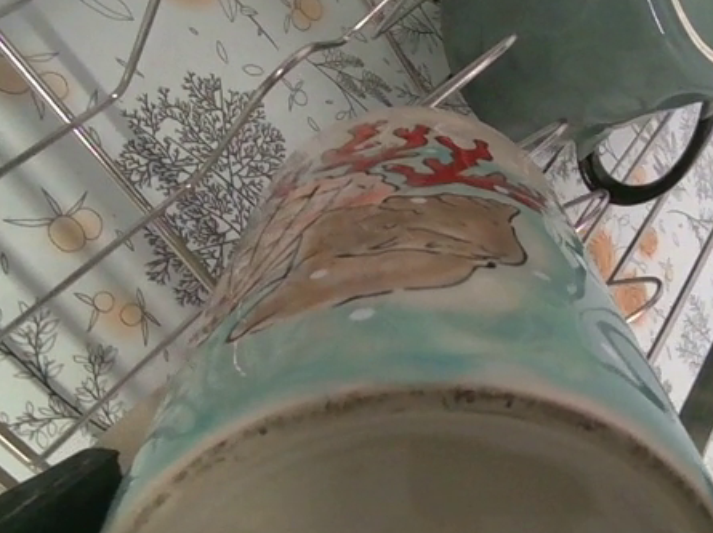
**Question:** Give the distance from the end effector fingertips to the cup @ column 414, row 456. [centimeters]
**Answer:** 3.2 centimeters

